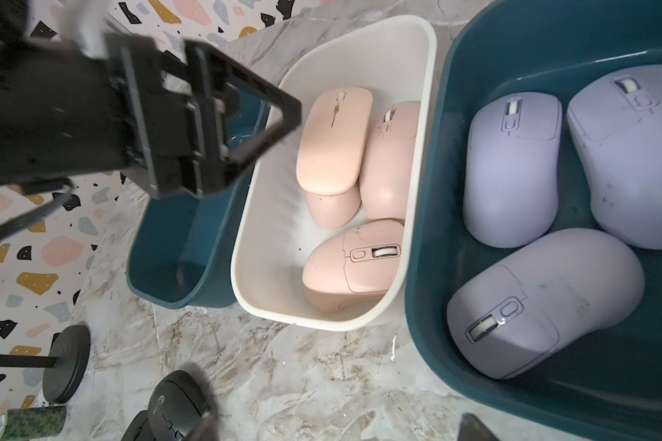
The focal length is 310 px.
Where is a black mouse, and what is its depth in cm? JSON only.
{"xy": [177, 403], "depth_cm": 31.3}
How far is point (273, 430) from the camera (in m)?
0.277
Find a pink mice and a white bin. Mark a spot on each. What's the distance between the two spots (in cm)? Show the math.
Pink mice: pixel (350, 270), depth ≈ 23.8 cm
White bin: pixel (380, 58), depth ≈ 28.3 cm
Gap in the image plane ≈ 18.4 cm
Depth gap = 28.3 − 23.8 = 4.5 cm
Distance = √(gap in the image plane² + depth gap²) = √(18.4² + 4.5²) = 18.9 cm
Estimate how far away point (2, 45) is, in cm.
11.3
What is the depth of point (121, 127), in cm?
13.8
